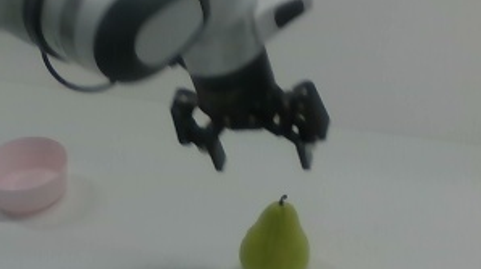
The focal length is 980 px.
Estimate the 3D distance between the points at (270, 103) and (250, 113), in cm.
2.1
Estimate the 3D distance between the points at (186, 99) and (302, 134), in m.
0.118
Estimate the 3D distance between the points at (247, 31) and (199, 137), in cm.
17.6
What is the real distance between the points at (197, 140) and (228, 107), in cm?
10.3
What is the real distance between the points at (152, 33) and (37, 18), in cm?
10.5
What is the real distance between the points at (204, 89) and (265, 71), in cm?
5.8
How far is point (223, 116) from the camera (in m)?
0.943
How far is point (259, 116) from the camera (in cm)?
93.1
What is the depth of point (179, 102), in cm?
96.4
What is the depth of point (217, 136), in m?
0.971
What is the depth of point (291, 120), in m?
0.951
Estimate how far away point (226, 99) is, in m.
0.897
